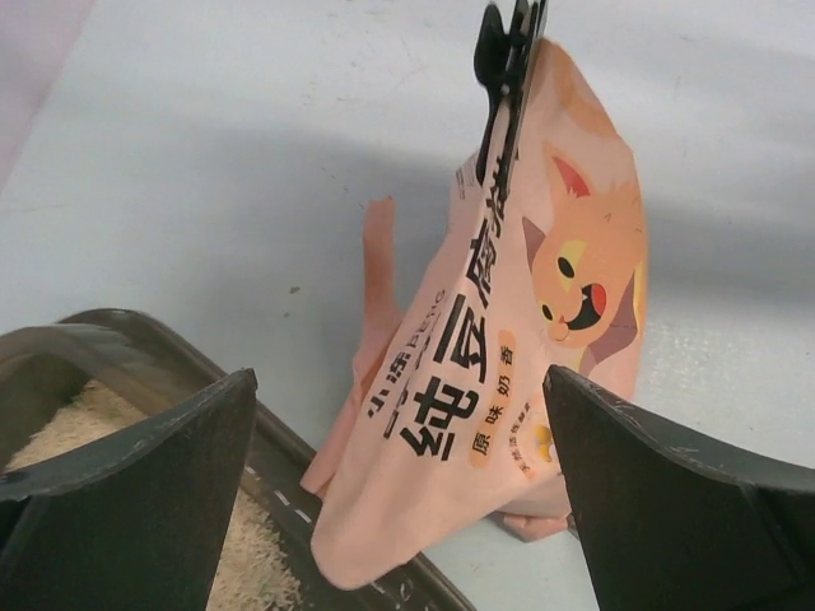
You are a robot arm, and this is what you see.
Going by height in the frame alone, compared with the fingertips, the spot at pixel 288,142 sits higher.
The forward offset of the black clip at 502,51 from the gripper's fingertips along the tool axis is 4.8 inches.
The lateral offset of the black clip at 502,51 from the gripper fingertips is 1.5 inches right.
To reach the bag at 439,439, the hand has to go right.
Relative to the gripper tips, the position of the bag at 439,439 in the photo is lower.
